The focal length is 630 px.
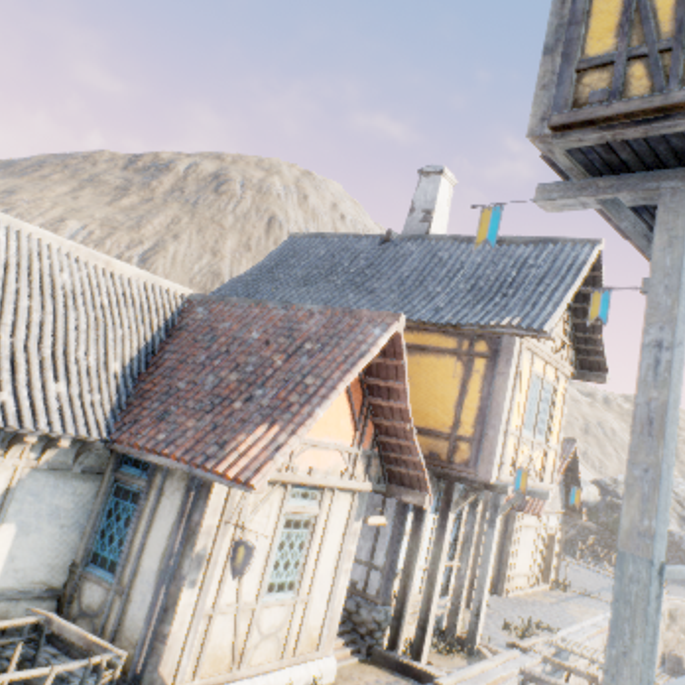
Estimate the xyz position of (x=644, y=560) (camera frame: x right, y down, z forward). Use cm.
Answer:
(211, 148, 435)

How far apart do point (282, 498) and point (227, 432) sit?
6.13 feet

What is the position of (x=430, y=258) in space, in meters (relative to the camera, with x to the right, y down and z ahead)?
(2.43, -2.31, 16.62)

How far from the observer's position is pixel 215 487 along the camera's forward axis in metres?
9.80

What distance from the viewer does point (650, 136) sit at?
14.7 ft

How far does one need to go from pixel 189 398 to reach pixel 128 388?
4.34 feet

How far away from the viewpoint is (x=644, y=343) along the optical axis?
4.67 metres

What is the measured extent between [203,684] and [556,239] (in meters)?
11.6

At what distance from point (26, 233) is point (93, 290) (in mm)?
1442

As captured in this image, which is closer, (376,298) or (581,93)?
(581,93)

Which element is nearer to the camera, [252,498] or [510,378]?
[252,498]

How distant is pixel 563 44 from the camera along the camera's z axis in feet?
16.2

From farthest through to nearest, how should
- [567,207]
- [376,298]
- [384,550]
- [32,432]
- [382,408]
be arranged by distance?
[376,298] > [384,550] > [382,408] > [32,432] > [567,207]

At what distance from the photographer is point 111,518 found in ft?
35.2

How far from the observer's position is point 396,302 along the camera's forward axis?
15279mm

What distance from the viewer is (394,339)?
11.2 metres

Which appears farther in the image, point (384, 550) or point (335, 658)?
point (384, 550)

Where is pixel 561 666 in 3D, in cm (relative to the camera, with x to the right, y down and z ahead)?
(544, 773, 1586)

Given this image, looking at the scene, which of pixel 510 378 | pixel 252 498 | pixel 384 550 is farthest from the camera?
pixel 384 550

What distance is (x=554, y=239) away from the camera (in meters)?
15.3

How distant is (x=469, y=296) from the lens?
47.9 ft

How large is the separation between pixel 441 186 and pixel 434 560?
403 inches

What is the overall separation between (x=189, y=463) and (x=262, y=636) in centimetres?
346
